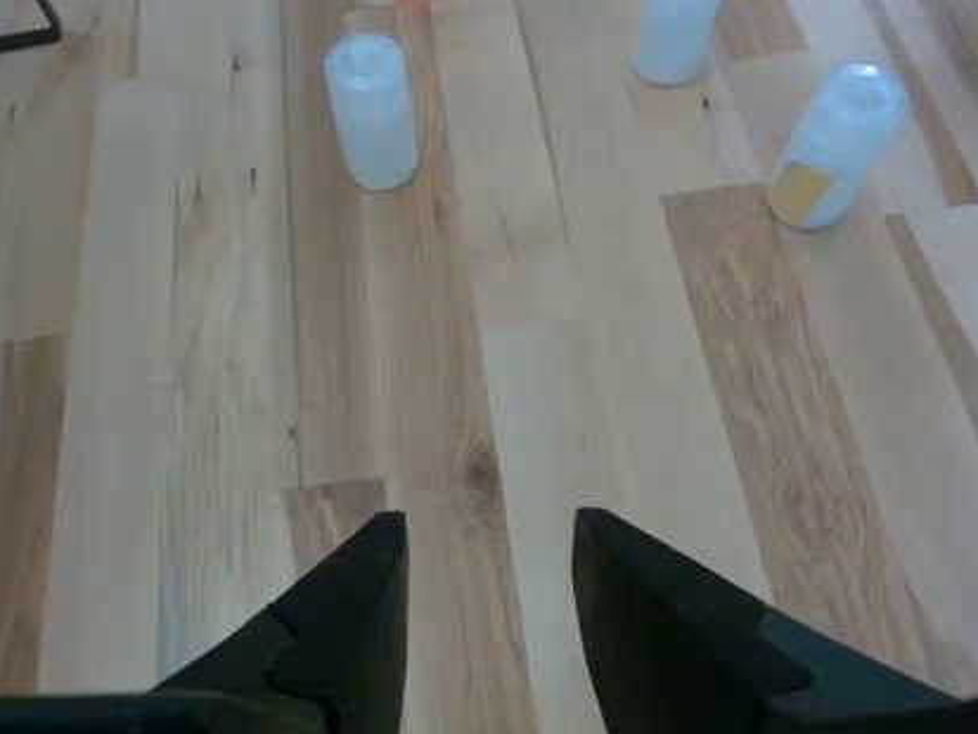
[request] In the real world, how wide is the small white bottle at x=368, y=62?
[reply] about 33 mm
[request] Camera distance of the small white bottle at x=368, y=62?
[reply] about 303 mm
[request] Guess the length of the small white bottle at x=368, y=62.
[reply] about 65 mm
